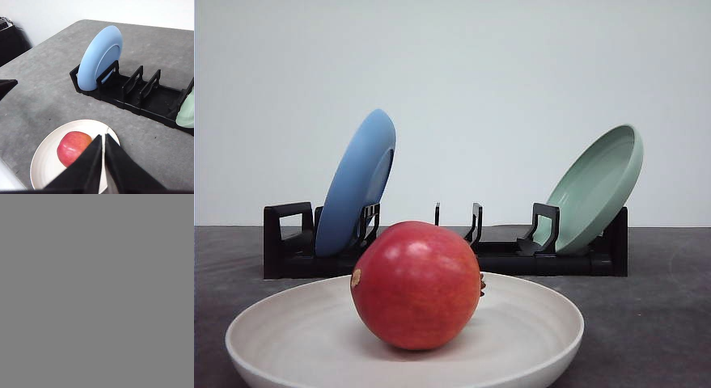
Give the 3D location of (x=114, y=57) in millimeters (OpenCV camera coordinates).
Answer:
(50, -115, 530)

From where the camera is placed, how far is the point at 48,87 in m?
0.659

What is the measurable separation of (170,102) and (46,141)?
0.333 metres

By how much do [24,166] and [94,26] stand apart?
0.781 meters

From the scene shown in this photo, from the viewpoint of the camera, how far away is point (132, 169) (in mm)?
80

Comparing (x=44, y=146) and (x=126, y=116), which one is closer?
(x=44, y=146)

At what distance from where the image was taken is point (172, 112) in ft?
1.401

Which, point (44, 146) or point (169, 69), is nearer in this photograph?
point (44, 146)

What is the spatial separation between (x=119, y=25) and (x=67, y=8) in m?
0.396

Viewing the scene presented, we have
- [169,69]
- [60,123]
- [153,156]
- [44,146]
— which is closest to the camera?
[153,156]

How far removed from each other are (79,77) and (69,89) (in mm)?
162

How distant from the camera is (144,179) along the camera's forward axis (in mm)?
72

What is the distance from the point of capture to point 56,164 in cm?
41.9

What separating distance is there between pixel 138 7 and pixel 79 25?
14.54 inches

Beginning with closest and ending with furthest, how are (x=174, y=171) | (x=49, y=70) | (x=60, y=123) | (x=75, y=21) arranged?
(x=174, y=171) < (x=60, y=123) < (x=49, y=70) < (x=75, y=21)

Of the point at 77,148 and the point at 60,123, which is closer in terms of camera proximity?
the point at 77,148

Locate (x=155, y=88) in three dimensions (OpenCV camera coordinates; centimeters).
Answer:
(16.5, -2.5, 51.6)

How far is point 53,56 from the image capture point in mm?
827

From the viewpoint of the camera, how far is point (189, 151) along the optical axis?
0.377 meters

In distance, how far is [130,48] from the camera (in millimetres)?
733

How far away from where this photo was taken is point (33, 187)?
1.299ft

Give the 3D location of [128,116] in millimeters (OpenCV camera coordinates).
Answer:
(83, 52, 482)

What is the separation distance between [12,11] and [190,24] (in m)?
1.491
